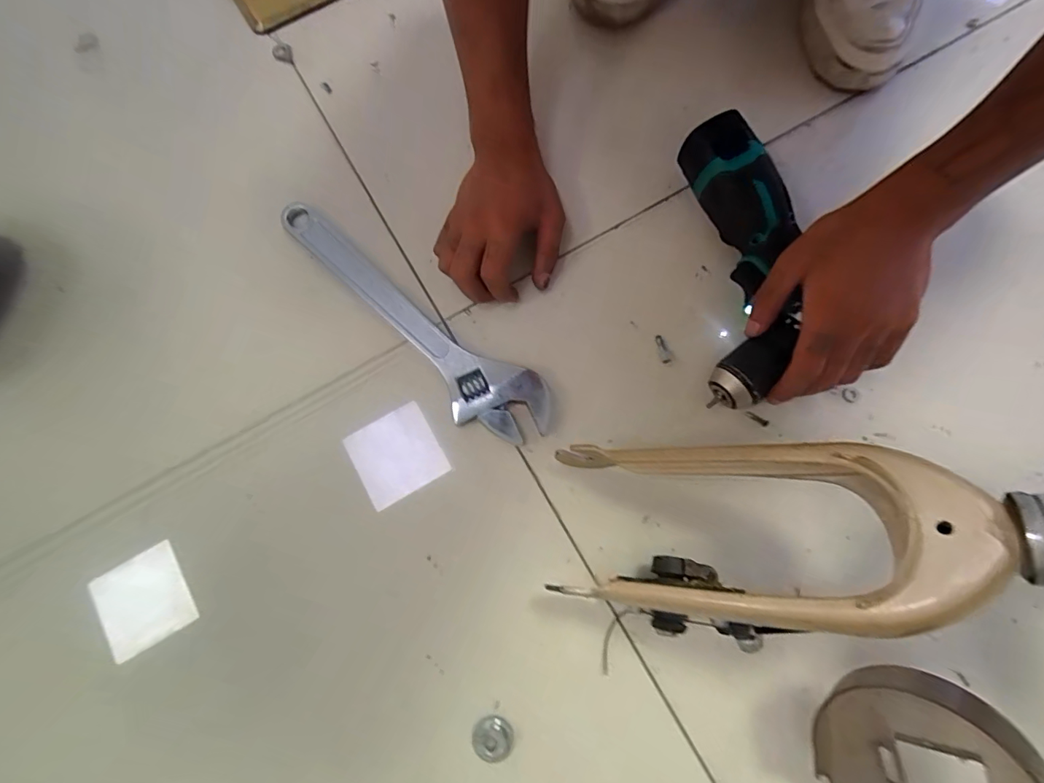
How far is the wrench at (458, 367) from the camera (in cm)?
38.9
